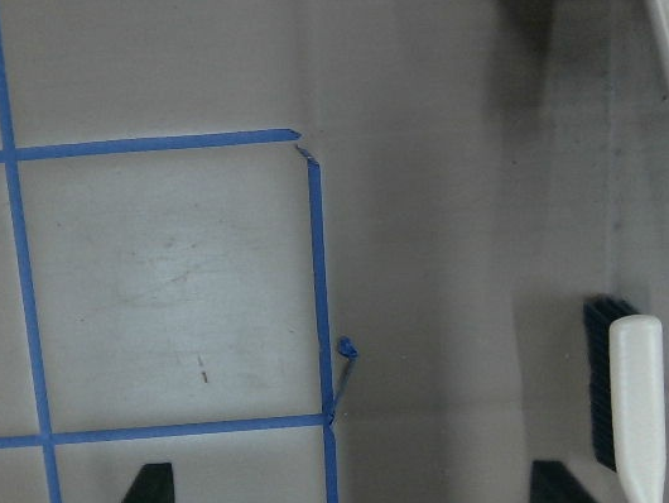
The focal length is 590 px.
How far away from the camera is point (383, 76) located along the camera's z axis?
46.4 centimetres

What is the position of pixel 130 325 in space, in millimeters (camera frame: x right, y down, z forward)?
(-169, 61, 477)

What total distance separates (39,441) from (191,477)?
5.19 inches

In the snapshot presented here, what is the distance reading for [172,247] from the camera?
0.47 m

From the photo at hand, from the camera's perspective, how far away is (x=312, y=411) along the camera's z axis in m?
0.49

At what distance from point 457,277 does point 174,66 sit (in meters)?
0.28

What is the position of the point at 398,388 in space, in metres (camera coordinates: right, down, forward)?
(0.054, 0.116, 0.496)

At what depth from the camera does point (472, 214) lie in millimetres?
481

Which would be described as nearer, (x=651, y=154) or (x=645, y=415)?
(x=645, y=415)

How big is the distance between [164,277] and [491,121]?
291 millimetres

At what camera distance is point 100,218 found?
0.47 metres

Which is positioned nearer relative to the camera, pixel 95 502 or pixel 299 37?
pixel 299 37

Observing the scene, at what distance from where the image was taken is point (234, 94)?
460 mm

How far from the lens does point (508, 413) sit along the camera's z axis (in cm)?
50.4

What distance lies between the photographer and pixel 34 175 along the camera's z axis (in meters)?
0.46

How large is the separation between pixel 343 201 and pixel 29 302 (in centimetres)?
27.1

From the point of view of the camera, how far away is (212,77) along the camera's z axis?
0.46 meters

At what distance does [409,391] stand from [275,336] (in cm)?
12.3

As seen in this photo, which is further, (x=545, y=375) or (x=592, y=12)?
(x=545, y=375)

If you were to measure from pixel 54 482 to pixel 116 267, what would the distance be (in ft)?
0.64

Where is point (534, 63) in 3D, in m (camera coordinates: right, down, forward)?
(0.157, -0.147, 0.469)
